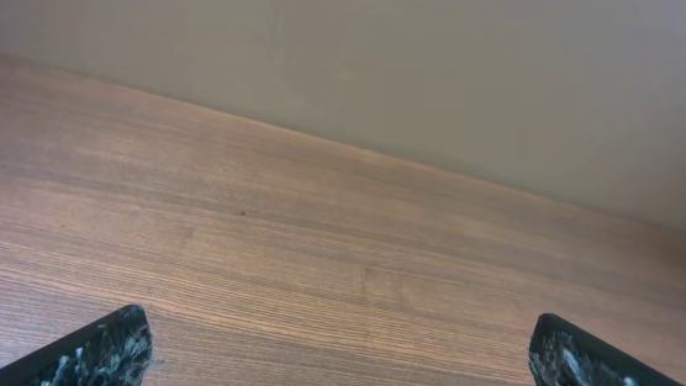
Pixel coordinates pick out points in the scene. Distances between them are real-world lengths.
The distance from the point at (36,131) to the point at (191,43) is 23cm.
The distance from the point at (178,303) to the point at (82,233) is 11cm.
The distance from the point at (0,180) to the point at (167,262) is 17cm.
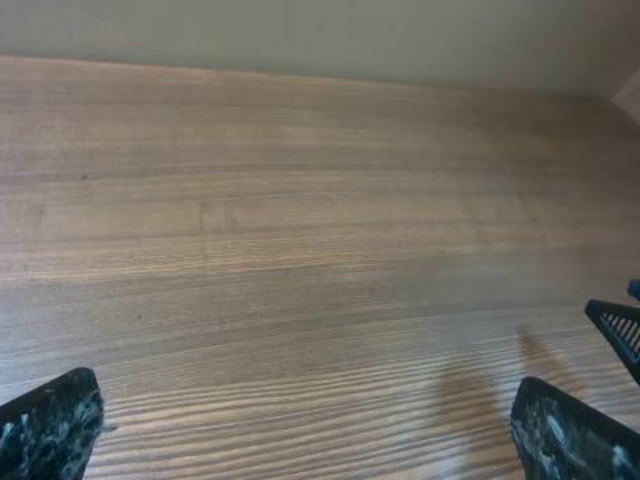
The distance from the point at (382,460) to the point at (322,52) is 62cm.
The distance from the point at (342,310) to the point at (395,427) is 13cm.
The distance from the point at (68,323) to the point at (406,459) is 33cm.
